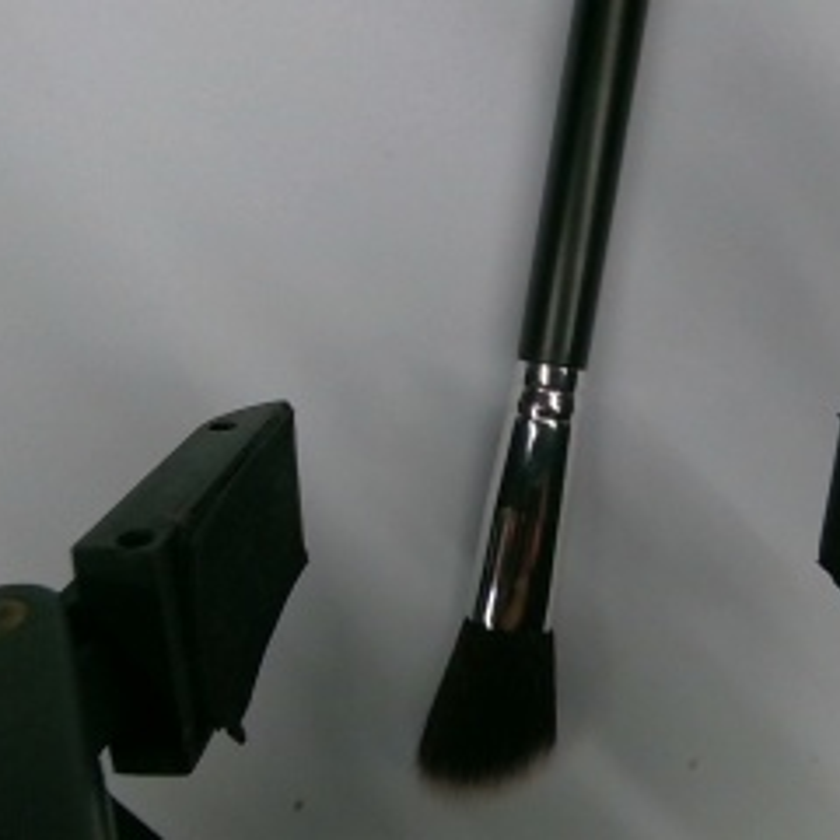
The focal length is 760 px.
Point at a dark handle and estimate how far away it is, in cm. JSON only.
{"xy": [551, 288], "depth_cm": 12.3}
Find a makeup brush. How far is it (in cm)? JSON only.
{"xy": [488, 726], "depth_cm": 13.6}
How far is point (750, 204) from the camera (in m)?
0.13
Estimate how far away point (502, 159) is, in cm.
13.1
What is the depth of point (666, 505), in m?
0.14
